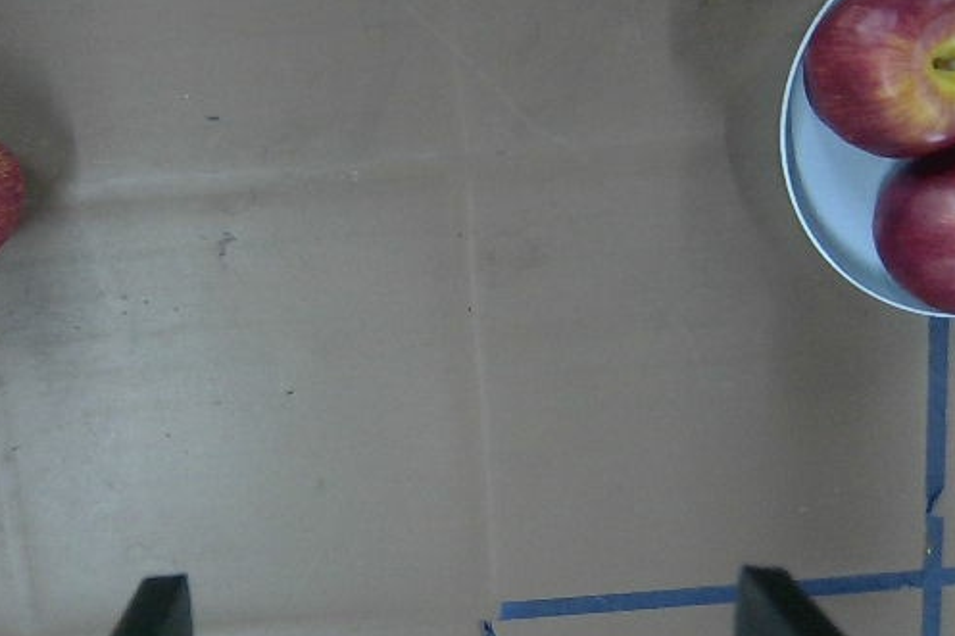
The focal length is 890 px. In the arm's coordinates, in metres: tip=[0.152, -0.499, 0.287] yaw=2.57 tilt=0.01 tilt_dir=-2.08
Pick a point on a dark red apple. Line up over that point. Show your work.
Dark red apple: pixel (940, 202)
Spot straight below the gripper: (421, 332)
Offset right in the image ≈ 0.220 m
Offset up in the image ≈ 0.061 m
Image right, in the arm's axes = (cos(yaw), sin(yaw)) = (cos(2.57), sin(2.57)) = (-0.841, 0.541)
Image up, in the arm's axes = (-sin(yaw), cos(yaw)) = (-0.541, -0.841)
Move = offset right × image right + offset up × image up = 0.220 × (-0.841, 0.541) + 0.061 × (-0.541, -0.841) = (-0.218, 0.068) m
New position = tip + move = (0.152, -0.499) + (-0.218, 0.068) = (-0.066, -0.431) m
Distance to move = √((-0.218)² + 0.068²) = 0.228 m
Lined up before moving (within 0.02 m)? 0.228 ≥ 0.02, so no
